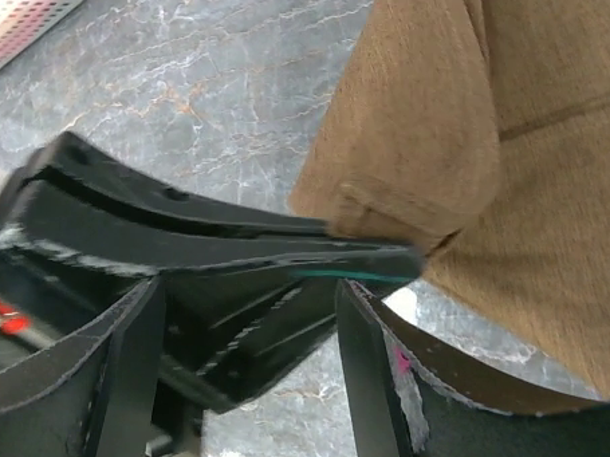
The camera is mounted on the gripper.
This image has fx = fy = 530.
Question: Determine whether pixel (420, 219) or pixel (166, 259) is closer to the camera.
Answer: pixel (166, 259)

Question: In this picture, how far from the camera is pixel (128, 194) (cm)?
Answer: approximately 15.7 cm

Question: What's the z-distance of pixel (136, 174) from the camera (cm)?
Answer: approximately 16.6 cm

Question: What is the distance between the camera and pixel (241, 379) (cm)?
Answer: approximately 17.9 cm

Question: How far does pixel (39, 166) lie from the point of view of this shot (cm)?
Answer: approximately 14.6 cm

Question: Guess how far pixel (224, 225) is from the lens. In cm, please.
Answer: approximately 16.5 cm

